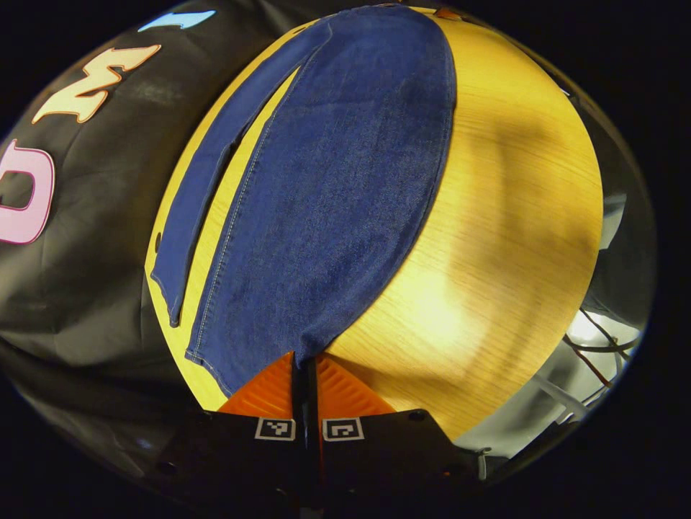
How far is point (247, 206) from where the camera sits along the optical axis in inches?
8.16

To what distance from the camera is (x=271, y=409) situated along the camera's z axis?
0.073 m

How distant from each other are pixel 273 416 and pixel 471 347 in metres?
0.098

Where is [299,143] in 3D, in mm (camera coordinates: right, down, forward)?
(-38, -119, 181)

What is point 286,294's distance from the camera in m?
0.160

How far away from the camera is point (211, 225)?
0.831 feet

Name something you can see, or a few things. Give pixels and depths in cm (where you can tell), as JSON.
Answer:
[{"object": "jeans", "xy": [325, 187], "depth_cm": 15.6}, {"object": "black cloth wall", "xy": [88, 216]}, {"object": "wooden table", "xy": [498, 238], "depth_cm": 9.7}]

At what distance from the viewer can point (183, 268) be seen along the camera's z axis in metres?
0.274

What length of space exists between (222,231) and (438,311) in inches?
8.94

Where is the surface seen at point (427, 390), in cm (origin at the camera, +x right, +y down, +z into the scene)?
(4.9, 8.0, 10.2)

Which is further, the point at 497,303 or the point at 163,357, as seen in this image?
the point at 163,357

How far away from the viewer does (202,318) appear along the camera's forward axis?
0.227 m

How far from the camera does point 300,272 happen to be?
15.5 cm

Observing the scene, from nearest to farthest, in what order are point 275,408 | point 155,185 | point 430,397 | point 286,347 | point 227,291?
1. point 275,408
2. point 430,397
3. point 286,347
4. point 227,291
5. point 155,185

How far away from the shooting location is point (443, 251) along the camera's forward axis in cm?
11.2

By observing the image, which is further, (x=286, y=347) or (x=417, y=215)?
(x=286, y=347)

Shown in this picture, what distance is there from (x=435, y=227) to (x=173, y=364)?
0.920 metres

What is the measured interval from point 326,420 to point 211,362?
21.8cm
